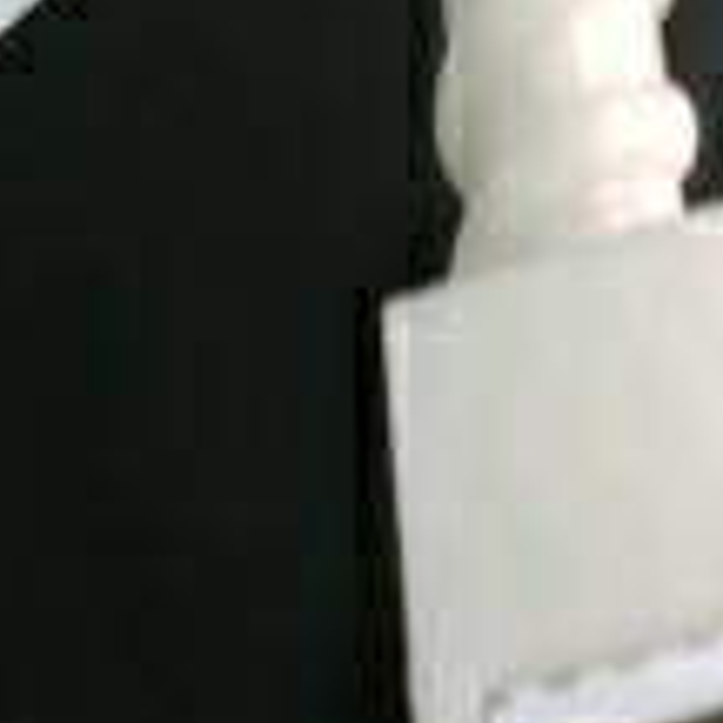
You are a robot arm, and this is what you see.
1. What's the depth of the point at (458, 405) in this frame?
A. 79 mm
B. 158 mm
A
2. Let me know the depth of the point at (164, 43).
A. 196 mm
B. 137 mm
B
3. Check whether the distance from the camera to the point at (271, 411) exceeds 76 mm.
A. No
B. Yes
B
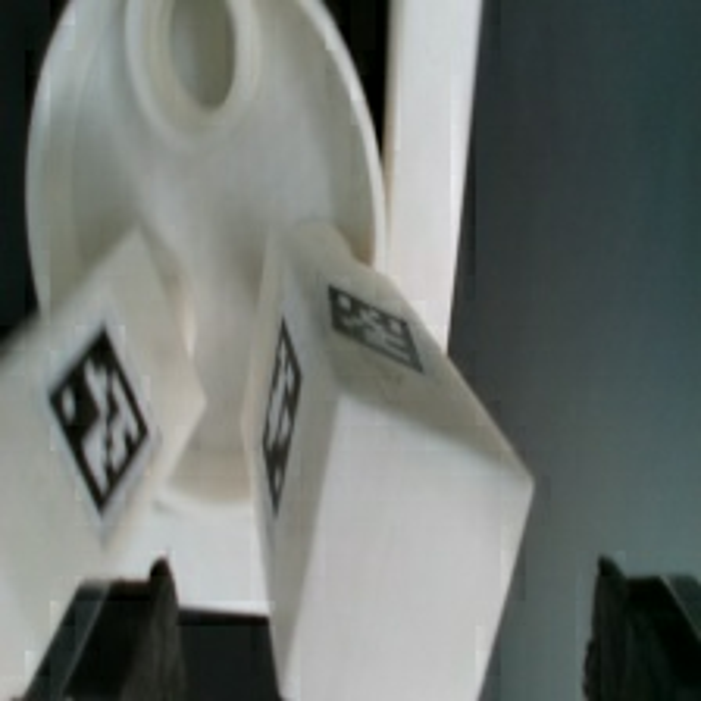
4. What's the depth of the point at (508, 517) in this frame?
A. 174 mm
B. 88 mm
B
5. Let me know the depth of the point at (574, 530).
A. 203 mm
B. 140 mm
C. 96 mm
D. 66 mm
A
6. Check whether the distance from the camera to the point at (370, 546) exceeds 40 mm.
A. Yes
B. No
A
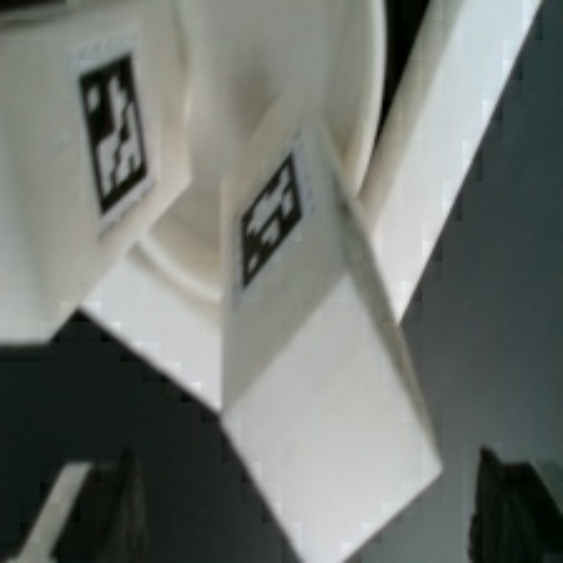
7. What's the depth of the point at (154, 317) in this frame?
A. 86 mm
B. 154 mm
B
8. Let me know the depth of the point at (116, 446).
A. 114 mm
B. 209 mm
B
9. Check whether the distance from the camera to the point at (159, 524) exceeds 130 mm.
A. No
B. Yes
B
